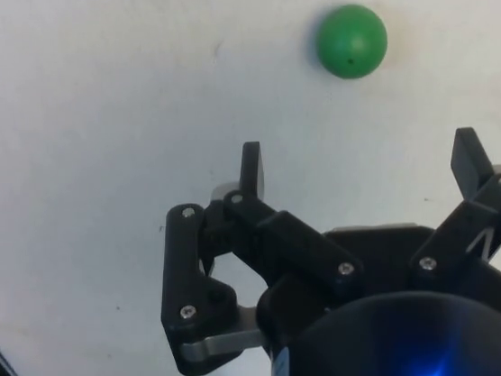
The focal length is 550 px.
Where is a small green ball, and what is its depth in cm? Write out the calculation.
Pixel: (351, 41)
Edges: (314, 41), (387, 41)
Span in pixels = 387 - 314 = 73 px
Real span ~ 4.4 cm
Depth = focal length * real span / span in pixels = 550 * 4.4 / 73 = 33.2 cm
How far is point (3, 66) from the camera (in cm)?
38.3
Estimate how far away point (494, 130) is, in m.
0.41
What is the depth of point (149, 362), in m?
0.62
